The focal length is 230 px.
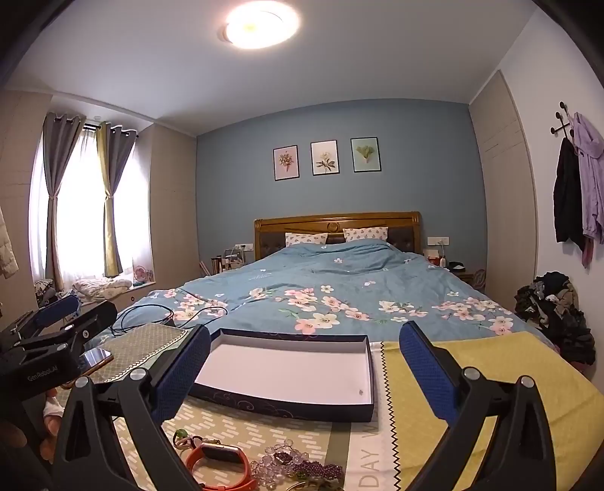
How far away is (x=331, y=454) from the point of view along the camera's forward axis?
17.9cm

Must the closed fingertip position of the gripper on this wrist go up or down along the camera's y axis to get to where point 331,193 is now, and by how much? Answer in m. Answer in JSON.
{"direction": "up", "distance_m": 0.777}

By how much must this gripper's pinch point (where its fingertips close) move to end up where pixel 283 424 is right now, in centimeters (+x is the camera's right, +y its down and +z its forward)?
(-2.5, 16.0, 10.1)

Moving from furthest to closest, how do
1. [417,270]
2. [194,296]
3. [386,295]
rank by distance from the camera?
[417,270] → [194,296] → [386,295]

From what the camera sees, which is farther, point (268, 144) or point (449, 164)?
point (268, 144)

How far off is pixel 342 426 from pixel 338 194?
2390 millimetres

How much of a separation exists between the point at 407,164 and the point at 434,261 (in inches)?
41.67

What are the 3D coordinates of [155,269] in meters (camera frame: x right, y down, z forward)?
(-1.664, 0.091, 2.241)

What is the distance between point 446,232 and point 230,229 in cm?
253.9

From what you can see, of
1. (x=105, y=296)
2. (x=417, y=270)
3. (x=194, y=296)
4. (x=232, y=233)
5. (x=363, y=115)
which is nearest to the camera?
(x=194, y=296)

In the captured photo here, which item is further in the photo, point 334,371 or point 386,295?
point 386,295

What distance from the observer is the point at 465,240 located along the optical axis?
6.851 feet

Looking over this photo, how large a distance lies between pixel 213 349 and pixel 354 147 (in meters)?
2.458

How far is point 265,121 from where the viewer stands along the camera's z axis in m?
2.498

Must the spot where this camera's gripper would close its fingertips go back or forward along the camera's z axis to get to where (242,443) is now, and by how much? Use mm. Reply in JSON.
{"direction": "forward", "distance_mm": 66}

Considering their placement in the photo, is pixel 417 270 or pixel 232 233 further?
pixel 232 233

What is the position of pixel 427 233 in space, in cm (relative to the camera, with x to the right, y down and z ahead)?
(132.0, -30.3, 220.4)

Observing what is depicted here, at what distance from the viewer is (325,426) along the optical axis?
8.83 inches

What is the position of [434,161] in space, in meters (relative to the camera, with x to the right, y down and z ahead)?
(1.430, -1.095, 2.060)

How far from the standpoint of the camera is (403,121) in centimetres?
207.9

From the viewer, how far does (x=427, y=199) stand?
2.153 metres

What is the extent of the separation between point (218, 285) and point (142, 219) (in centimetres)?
167.7

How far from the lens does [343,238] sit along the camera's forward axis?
2288 millimetres

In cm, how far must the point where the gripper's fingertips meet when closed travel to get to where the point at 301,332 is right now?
51.8

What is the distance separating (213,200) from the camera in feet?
9.262

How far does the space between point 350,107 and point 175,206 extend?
2.417 metres

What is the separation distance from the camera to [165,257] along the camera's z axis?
94.01 inches
